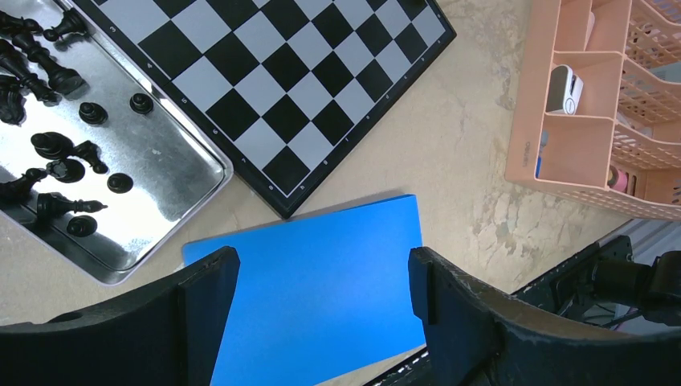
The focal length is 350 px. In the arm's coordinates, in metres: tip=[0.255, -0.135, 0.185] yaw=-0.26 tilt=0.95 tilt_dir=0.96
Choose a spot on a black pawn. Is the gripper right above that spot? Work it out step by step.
Black pawn: pixel (71, 24)
Where the gripper would land: (252, 231)
Offset right in the image ~ -0.127 m
Offset up in the image ~ 0.144 m
Image right, in the arm's axes = (cos(yaw), sin(yaw)) = (cos(-0.26), sin(-0.26)) = (0.966, -0.257)
Image up, in the arm's axes = (-sin(yaw), cos(yaw)) = (0.257, 0.966)
Move = offset right * image right + offset up * image up = -0.127 * (0.966, -0.257) + 0.144 * (0.257, 0.966) = (-0.086, 0.172) m
Goal = tip + move = (0.255, -0.135) + (-0.086, 0.172) = (0.169, 0.037) m
Length of the move = sqrt((-0.086)**2 + 0.172**2) = 0.192 m
Lined up (within 0.02 m)? 0.192 >= 0.02, so no
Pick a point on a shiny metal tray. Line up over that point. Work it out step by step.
Shiny metal tray: pixel (154, 148)
Where the gripper would land: (252, 231)
Offset right in the image ~ -0.077 m
Offset up in the image ~ 0.067 m
Image right, in the arm's axes = (cos(yaw), sin(yaw)) = (cos(-0.26), sin(-0.26)) = (0.966, -0.257)
Image up, in the arm's axes = (-sin(yaw), cos(yaw)) = (0.257, 0.966)
Move = offset right * image right + offset up * image up = -0.077 * (0.966, -0.257) + 0.067 * (0.257, 0.966) = (-0.057, 0.085) m
Goal = tip + move = (0.255, -0.135) + (-0.057, 0.085) = (0.198, -0.050) m
Length of the move = sqrt((-0.057)**2 + 0.085**2) = 0.102 m
Lined up before the move (within 0.02 m)? 0.102 >= 0.02, so no
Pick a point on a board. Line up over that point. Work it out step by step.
Board: pixel (284, 72)
Where the gripper would land: (252, 231)
Offset right in the image ~ 0.021 m
Offset up in the image ~ 0.137 m
Image right, in the arm's axes = (cos(yaw), sin(yaw)) = (cos(-0.26), sin(-0.26)) = (0.966, -0.257)
Image up, in the arm's axes = (-sin(yaw), cos(yaw)) = (0.257, 0.966)
Move = offset right * image right + offset up * image up = 0.021 * (0.966, -0.257) + 0.137 * (0.257, 0.966) = (0.055, 0.127) m
Goal = tip + move = (0.255, -0.135) + (0.055, 0.127) = (0.310, -0.008) m
Length of the move = sqrt(0.055**2 + 0.127**2) = 0.138 m
Lined up before the move (within 0.02 m)? 0.138 >= 0.02, so no
